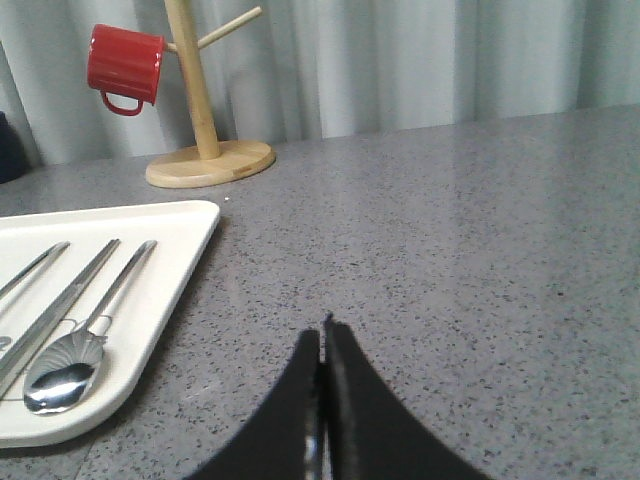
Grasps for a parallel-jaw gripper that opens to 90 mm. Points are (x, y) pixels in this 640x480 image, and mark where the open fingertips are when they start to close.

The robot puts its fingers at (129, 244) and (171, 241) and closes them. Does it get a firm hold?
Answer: No

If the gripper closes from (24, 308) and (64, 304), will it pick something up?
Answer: No

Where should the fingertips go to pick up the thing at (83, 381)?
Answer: [[85, 312], [126, 309]]

